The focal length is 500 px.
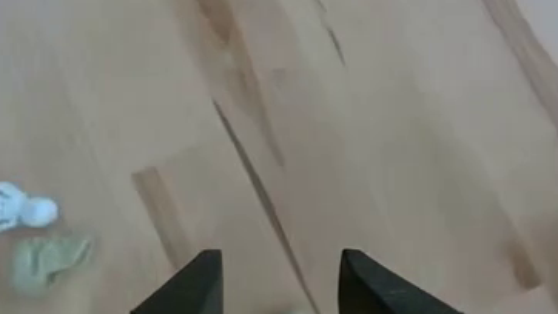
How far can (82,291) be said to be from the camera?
0.193 meters

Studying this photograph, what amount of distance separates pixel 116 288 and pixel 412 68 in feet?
0.492

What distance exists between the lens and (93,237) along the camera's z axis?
7.74 inches

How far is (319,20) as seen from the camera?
214 mm

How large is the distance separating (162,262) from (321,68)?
102 mm

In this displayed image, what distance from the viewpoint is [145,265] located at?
196mm

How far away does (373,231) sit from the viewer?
0.203 m

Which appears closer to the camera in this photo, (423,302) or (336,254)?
(423,302)

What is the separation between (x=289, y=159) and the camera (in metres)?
0.205

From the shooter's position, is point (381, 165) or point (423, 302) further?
point (381, 165)

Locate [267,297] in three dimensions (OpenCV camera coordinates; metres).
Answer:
(-0.005, 0.056, 0.197)

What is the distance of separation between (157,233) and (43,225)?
0.045m

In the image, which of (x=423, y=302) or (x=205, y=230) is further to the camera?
(x=205, y=230)

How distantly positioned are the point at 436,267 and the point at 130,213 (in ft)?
0.410

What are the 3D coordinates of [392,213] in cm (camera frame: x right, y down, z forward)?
(4.5, 2.3, 20.5)

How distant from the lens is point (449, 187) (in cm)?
20.7

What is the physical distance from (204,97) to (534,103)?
135 mm

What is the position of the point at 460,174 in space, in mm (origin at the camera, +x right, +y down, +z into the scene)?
(73, 7, 208)

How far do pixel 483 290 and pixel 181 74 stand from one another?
0.150 metres

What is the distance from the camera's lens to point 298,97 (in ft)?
0.686

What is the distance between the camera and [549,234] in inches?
8.14
